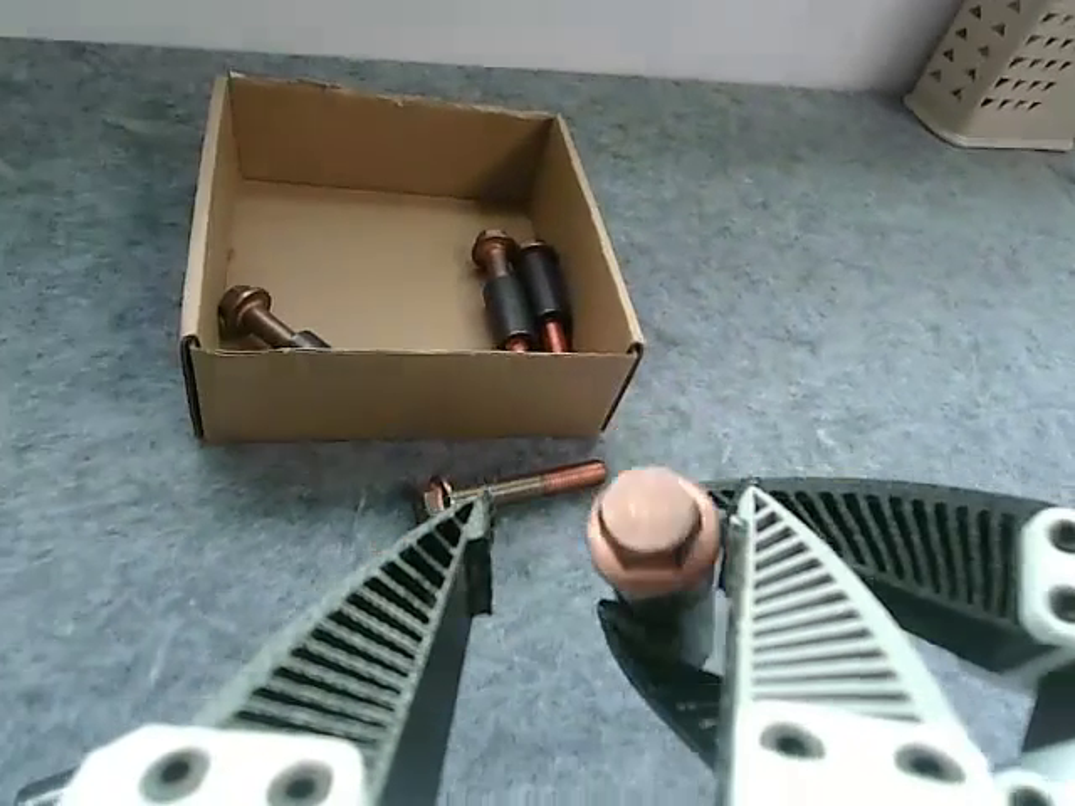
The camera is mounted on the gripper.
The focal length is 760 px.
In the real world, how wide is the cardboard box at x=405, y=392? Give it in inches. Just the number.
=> 6.0
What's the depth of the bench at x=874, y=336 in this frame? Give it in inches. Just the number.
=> 15.4
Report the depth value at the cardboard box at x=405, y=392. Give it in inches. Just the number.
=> 10.2
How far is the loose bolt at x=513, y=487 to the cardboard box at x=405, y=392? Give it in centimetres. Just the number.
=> 5.1
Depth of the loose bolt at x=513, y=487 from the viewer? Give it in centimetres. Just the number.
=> 27.0
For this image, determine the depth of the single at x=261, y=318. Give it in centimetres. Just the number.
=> 28.0
